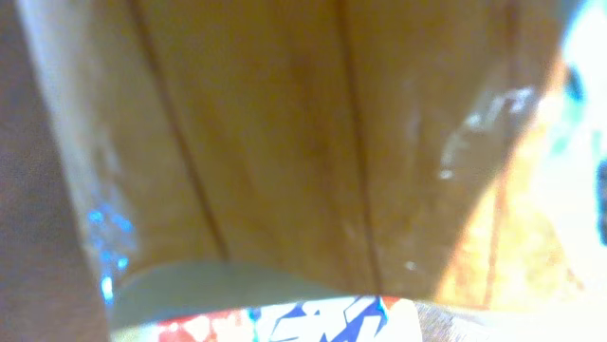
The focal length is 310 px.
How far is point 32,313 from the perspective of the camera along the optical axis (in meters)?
0.23

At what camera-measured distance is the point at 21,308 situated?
228 millimetres

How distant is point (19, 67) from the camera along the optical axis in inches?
9.46

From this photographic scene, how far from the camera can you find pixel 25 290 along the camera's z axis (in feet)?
0.75

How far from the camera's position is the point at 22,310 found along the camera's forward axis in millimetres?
228

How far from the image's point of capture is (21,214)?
23.3 centimetres

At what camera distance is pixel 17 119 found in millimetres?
238

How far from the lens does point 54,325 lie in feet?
0.75
